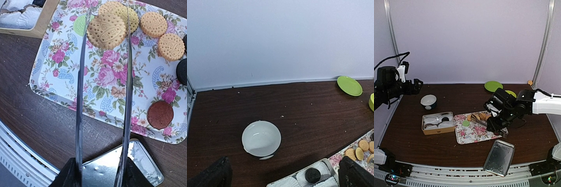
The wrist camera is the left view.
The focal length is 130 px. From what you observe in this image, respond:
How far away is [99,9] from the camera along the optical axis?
199 millimetres

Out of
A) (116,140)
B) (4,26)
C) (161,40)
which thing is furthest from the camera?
(4,26)

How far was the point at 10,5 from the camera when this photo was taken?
0.825 feet

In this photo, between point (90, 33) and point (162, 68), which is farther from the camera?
point (162, 68)

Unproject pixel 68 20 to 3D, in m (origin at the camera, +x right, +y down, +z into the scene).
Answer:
(-0.049, -0.139, 0.223)

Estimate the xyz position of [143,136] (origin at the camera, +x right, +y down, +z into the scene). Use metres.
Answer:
(0.085, 0.073, 0.206)

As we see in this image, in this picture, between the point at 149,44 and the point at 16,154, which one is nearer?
the point at 149,44

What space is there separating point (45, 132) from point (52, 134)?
17 millimetres

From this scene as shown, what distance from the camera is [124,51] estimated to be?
203mm

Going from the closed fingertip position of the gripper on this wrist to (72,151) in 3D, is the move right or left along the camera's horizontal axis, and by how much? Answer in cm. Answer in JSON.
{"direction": "left", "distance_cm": 4.7}

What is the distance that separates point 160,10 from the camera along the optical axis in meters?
0.18

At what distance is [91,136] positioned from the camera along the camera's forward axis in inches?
8.85

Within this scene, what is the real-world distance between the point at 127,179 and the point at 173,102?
0.555 ft

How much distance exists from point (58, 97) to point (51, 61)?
0.221 ft

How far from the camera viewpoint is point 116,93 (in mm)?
210

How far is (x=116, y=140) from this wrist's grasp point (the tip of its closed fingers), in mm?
131

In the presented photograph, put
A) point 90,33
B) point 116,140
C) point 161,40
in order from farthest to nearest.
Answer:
point 116,140, point 161,40, point 90,33

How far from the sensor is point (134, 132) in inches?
8.19

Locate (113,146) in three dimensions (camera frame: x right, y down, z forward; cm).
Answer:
(3.5, 9.3, 21.7)

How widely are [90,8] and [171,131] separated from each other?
264 mm

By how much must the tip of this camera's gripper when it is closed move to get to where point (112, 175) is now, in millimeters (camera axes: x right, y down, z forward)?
(29, 101, 121)

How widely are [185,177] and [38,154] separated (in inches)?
12.51

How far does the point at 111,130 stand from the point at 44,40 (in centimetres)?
20.2

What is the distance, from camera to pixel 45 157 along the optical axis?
24.8 cm

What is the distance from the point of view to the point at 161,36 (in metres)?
0.18

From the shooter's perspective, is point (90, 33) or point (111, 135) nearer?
point (90, 33)

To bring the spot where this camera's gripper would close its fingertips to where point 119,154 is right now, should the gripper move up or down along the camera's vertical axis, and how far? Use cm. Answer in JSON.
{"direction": "down", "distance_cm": 5.1}
